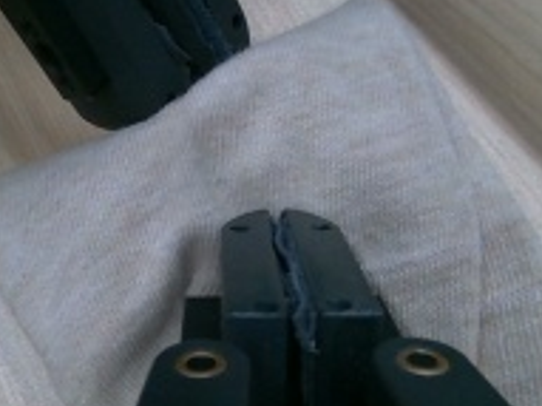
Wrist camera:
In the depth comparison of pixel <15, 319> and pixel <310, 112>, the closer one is pixel <310, 112>.
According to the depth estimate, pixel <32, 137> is 0.133 m from the camera.
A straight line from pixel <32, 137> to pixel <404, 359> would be 0.101 m long.
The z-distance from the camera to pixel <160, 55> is 0.106 m.
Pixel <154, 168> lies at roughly 0.091 m from the camera.
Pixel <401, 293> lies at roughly 0.090 m from the camera.
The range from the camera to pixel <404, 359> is 0.065 m.
